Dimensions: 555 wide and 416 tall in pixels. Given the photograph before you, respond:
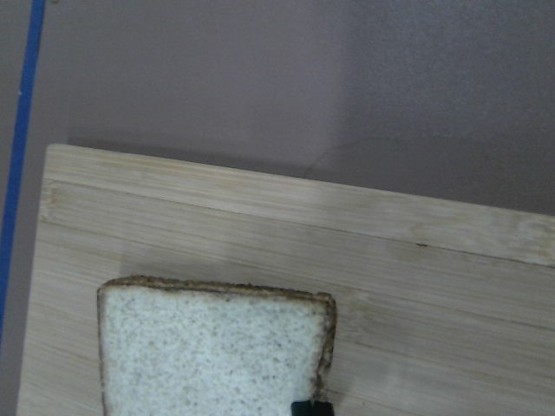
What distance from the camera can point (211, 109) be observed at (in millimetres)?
203

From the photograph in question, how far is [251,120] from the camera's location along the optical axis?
19.7cm

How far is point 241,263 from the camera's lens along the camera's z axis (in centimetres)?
18.0

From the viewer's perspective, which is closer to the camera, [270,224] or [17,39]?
[270,224]

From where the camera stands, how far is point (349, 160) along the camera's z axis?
18.4 centimetres

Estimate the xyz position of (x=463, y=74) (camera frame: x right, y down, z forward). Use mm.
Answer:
(79, -56, 170)

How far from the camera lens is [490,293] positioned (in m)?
0.15

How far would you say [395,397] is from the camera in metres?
0.16

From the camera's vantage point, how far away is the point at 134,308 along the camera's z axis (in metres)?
0.17

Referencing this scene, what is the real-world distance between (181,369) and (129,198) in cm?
8.5

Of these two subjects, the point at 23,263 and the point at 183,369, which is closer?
the point at 183,369

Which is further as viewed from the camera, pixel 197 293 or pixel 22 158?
pixel 22 158

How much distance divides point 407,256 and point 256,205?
0.221 feet

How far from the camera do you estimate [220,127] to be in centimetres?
20.2

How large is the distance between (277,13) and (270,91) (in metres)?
0.04

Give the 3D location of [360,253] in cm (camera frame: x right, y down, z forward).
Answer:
(3.4, 1.9, 16.6)

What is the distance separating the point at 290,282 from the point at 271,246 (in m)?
0.02

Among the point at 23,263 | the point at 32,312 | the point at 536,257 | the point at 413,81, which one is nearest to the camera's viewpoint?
the point at 536,257

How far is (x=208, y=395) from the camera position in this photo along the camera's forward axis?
162 millimetres

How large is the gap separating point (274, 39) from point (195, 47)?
0.139ft

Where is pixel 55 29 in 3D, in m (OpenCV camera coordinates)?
(-0.129, -0.102, 0.231)

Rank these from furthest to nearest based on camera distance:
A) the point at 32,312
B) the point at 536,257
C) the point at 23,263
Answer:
the point at 23,263, the point at 32,312, the point at 536,257
